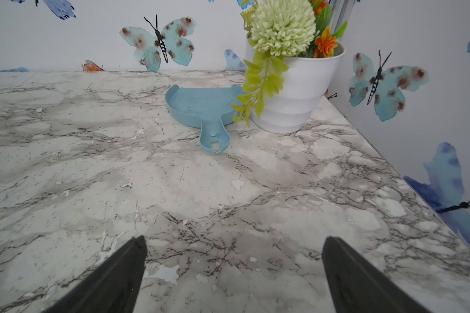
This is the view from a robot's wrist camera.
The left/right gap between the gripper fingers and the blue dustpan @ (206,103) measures 0.044 m to the left.
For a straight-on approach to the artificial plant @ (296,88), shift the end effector 0.077 m to the right and 0.036 m up.
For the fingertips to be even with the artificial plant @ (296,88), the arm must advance 0.169 m.
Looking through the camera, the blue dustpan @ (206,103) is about 0.345 m away.
